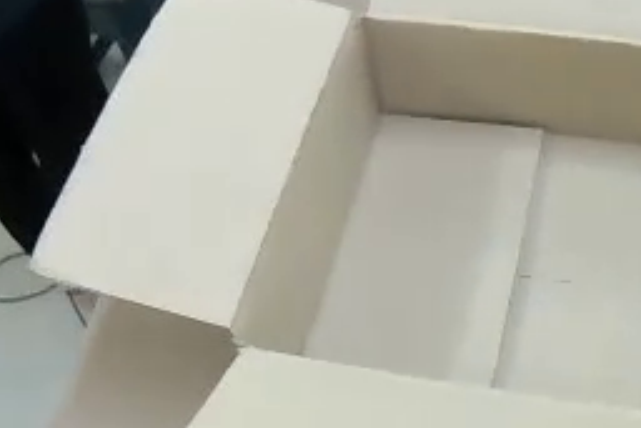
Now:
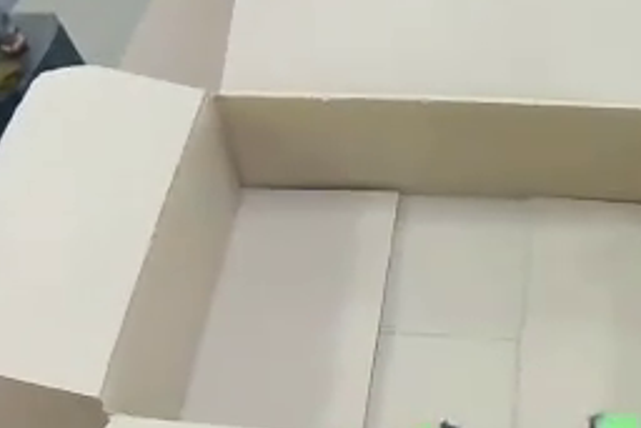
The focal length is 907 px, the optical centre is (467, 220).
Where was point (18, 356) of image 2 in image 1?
[145, 279]
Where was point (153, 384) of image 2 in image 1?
[283, 315]
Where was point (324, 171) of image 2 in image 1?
[468, 102]
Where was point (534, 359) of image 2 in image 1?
out of view
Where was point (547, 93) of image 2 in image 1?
out of view
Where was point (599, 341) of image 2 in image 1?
out of view
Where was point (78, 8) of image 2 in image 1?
out of view
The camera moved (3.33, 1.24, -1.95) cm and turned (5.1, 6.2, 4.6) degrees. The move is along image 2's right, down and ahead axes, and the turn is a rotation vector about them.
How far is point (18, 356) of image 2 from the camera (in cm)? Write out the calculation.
Same point in image 1: (145, 279)
Lens distortion: too large to triangulate
Estimated depth ≈ 45.5 cm
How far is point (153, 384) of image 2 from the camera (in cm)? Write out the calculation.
Same point in image 1: (283, 315)
Lens distortion: too large to triangulate
Estimated depth ≈ 52.2 cm
